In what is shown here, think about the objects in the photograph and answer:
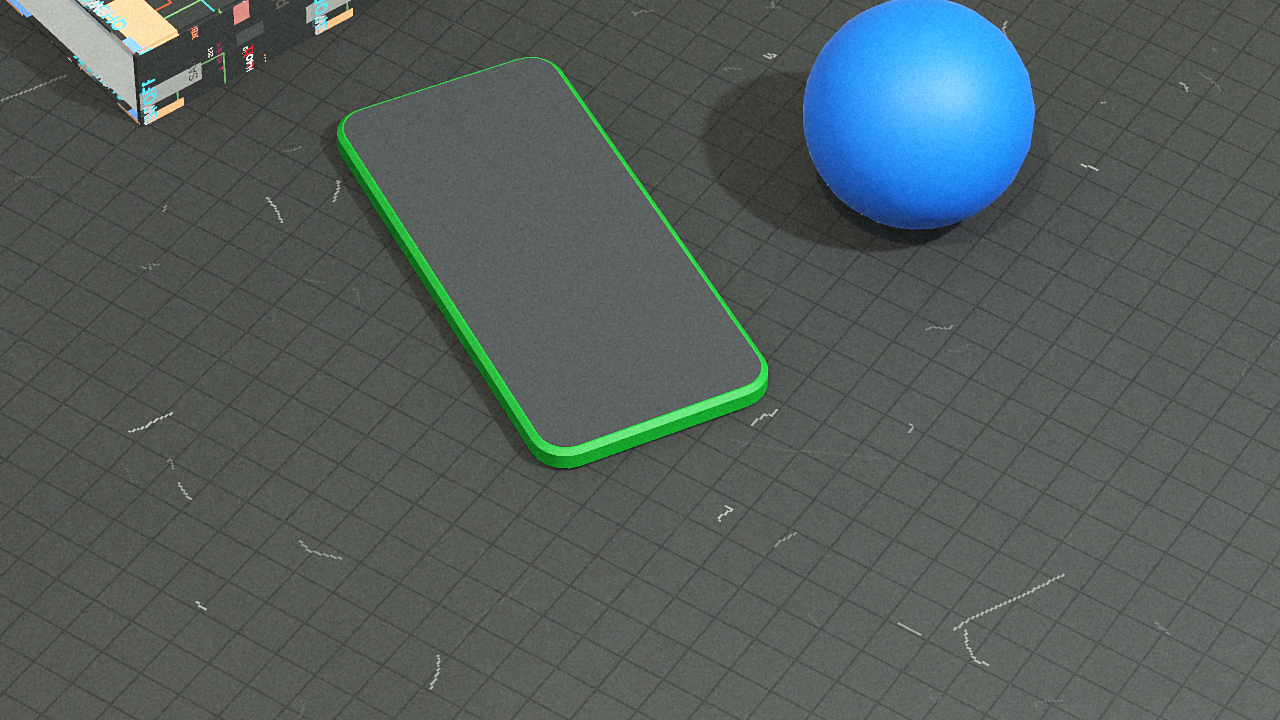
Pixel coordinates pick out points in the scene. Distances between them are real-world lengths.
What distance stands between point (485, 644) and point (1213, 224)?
0.265m

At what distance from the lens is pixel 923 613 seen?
1.123 meters

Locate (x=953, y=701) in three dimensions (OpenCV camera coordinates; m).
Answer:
(0.083, 0.090, 1.103)

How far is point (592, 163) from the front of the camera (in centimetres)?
122.4

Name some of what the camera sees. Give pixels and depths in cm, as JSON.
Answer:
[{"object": "ball", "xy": [918, 113], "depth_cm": 117.3}]

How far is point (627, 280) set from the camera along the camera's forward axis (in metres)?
1.193

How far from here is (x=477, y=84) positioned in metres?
1.246

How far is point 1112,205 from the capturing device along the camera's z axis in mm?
1231

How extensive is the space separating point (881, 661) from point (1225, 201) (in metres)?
0.206

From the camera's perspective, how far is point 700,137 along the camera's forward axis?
124.5 centimetres

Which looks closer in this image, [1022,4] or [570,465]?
[570,465]

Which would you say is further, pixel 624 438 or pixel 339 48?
pixel 339 48

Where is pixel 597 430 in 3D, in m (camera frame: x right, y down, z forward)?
(-0.012, 0.019, 1.153)

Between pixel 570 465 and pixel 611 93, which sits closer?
pixel 570 465

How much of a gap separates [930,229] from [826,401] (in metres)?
0.076

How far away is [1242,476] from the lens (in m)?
1.160

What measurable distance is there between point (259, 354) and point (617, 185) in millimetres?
118

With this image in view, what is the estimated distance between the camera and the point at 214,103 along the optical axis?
1.249 m
